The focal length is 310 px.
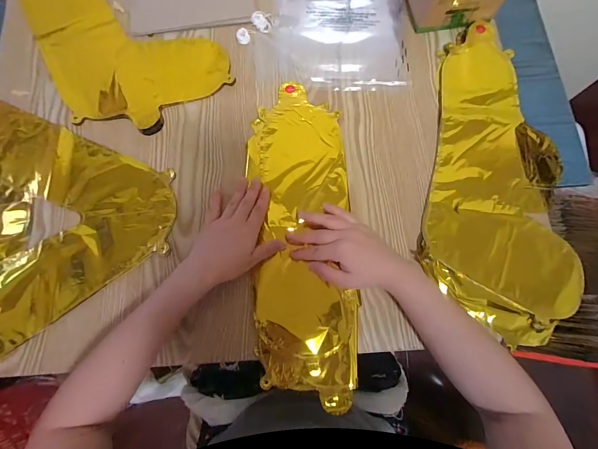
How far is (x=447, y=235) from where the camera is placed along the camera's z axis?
428mm

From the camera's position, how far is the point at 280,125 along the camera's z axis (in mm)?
468

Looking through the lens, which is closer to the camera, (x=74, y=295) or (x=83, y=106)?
(x=74, y=295)

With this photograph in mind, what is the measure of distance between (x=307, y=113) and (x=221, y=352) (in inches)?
13.97

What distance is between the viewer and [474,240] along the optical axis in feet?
1.411

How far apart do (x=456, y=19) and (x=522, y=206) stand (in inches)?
12.28

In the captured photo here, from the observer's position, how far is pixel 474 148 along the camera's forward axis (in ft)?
1.527

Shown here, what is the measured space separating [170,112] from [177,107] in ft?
0.046

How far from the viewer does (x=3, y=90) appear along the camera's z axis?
0.478 metres

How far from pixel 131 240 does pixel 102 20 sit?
36.9 cm

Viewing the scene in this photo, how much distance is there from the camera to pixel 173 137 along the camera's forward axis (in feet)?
1.526

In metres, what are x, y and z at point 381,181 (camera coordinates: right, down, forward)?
(0.118, -0.062, 0.453)

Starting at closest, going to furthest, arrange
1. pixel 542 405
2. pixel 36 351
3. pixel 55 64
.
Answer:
pixel 542 405 → pixel 36 351 → pixel 55 64

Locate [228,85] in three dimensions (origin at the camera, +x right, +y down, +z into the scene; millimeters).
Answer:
(-108, -213, 482)

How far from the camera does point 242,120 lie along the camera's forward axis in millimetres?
472

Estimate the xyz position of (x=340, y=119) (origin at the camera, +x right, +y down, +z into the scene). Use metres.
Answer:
(0.063, -0.159, 0.473)

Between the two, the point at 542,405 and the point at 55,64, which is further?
the point at 55,64

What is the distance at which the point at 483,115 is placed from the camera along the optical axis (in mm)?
469

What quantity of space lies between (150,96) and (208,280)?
11.79 inches

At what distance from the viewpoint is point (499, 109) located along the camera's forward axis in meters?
0.469

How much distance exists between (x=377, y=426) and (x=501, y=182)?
1.370 ft

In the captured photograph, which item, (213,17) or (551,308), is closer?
(551,308)

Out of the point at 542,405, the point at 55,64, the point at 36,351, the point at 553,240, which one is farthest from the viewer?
the point at 55,64
